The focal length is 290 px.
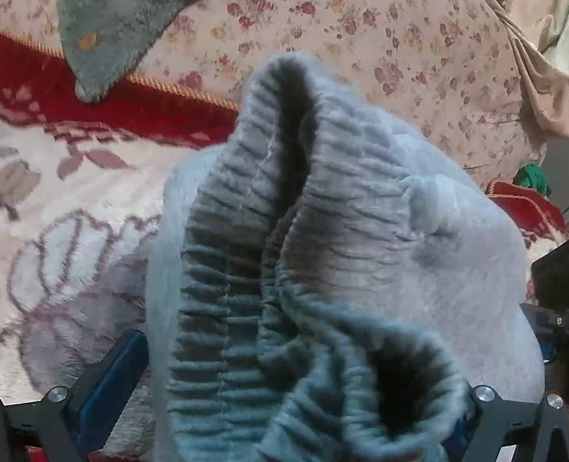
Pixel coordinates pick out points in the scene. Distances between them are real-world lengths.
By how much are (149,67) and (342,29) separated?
301mm

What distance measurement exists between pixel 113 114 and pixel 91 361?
314 mm

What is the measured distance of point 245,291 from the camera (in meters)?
0.091

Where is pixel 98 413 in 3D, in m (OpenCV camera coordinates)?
(-0.056, 0.054, 0.061)

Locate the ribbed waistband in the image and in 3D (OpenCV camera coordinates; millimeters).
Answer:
(273, 236), at (-3, 2, 92)

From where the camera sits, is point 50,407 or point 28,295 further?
point 28,295

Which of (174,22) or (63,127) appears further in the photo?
(174,22)

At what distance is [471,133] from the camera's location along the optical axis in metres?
0.546

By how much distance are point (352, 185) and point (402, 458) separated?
0.075m

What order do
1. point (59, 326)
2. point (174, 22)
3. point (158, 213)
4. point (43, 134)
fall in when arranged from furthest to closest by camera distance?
point (174, 22) → point (43, 134) → point (158, 213) → point (59, 326)

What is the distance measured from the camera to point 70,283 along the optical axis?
0.140 meters

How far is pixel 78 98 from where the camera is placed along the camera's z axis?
0.282 meters

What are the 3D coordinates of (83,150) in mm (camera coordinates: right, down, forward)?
(-206, -87, 241)

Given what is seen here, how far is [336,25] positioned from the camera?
0.379 metres

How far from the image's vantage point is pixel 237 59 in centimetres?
35.6

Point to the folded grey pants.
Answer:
(438, 288)

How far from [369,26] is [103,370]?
1.798ft

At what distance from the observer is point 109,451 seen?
89 millimetres

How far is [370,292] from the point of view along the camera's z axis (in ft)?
0.271

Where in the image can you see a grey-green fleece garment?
[122,1]
